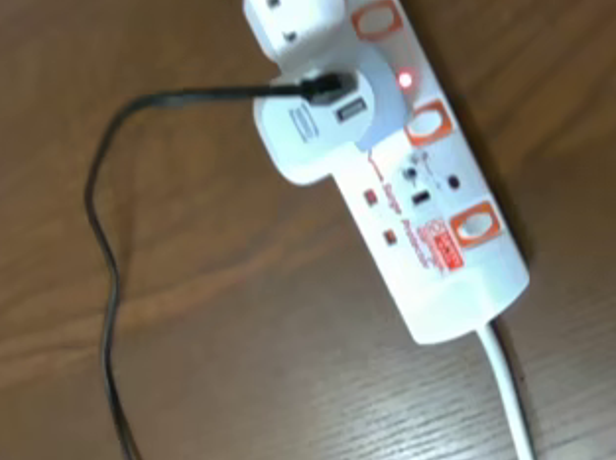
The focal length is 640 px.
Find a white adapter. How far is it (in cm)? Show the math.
Location: (380, 140)
Endpoints: (294, 181), (450, 105)
Size in pixels = √((450 - 294)² + (181 - 105)²) = 174 px
True size ≈ 8.2 cm
Depth = focal length × true size / size in pixels = 640 × 8.2 / 174 = 30.2 cm
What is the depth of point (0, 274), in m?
0.428
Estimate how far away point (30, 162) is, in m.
0.403
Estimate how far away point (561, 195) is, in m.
0.313
